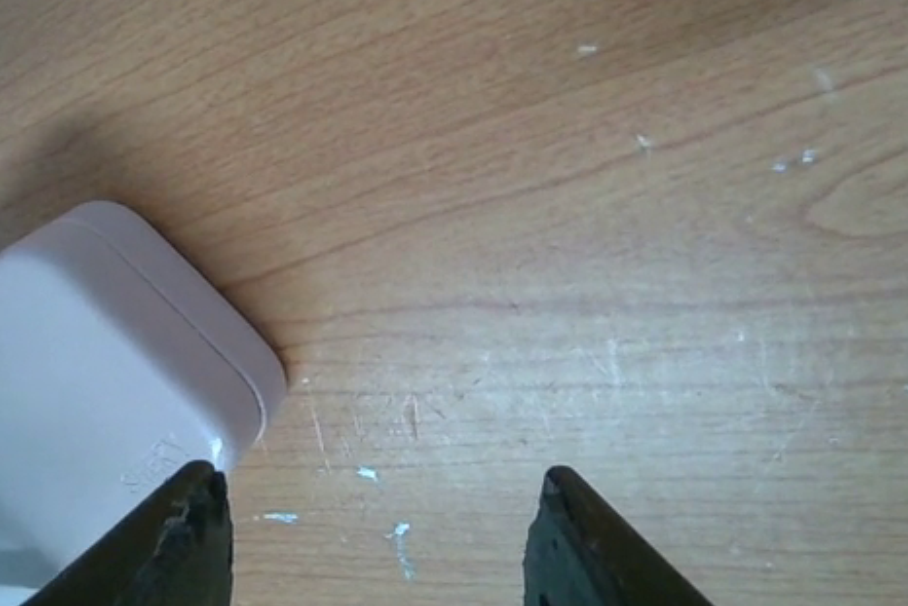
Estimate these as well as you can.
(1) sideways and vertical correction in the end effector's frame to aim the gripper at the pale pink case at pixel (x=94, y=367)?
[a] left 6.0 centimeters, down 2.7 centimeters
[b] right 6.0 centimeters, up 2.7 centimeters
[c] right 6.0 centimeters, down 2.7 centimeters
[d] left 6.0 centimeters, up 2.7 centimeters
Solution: a
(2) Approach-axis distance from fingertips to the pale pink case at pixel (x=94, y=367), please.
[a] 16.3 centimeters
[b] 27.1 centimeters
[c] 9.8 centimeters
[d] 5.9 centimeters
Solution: d
